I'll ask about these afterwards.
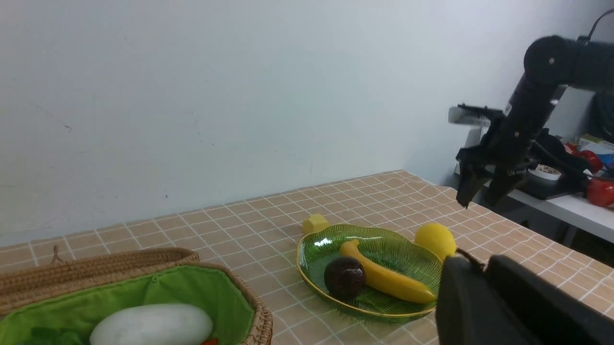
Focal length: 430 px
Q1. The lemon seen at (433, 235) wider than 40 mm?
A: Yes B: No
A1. A

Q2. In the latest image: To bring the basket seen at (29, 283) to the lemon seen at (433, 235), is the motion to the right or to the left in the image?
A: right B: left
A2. A

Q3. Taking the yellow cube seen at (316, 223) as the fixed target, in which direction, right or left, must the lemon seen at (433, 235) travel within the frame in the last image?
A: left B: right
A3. A

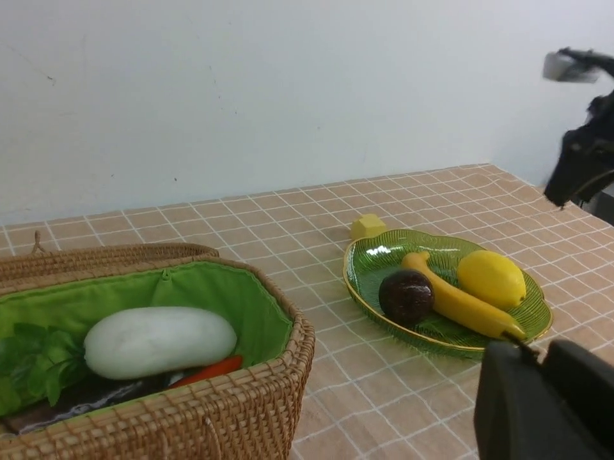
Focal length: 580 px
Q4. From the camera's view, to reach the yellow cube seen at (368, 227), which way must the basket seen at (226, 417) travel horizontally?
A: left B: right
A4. B

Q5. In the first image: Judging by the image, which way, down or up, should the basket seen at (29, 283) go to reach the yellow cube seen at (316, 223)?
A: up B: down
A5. A

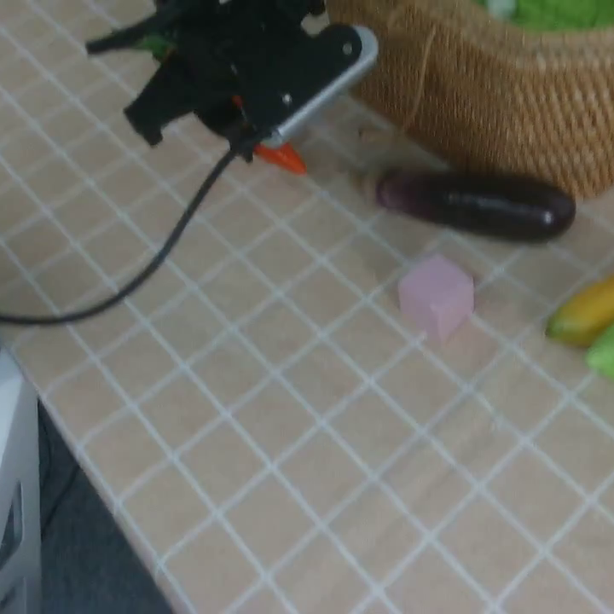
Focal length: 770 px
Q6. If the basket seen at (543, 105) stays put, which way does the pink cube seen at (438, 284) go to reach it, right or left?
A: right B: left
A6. A

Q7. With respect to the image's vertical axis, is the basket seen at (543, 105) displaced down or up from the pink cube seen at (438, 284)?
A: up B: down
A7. A

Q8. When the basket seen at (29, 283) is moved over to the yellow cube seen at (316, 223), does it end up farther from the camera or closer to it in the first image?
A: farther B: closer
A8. A

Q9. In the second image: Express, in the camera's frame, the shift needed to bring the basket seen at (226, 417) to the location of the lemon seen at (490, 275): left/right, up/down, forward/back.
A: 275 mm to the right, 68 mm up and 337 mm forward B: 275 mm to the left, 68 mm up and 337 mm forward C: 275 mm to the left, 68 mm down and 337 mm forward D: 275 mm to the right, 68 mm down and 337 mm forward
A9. A

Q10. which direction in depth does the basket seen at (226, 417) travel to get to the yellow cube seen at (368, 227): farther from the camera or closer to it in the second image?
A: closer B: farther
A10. B

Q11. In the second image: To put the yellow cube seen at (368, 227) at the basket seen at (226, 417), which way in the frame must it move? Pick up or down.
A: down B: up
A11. A

